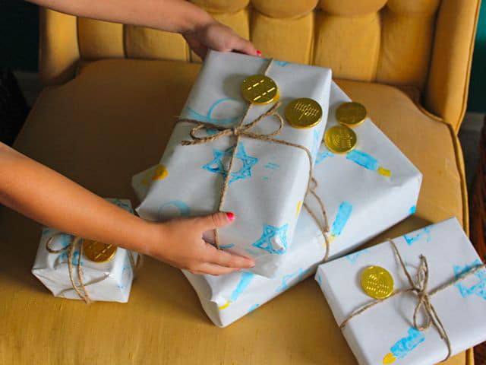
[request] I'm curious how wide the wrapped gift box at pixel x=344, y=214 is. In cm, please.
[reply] Something like 26.8 cm.
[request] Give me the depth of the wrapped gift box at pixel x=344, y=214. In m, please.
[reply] About 0.828 m.
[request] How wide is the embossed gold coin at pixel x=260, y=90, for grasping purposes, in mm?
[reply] Around 38 mm across.
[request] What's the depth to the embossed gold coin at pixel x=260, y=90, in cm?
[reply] I'd say 79.7 cm.
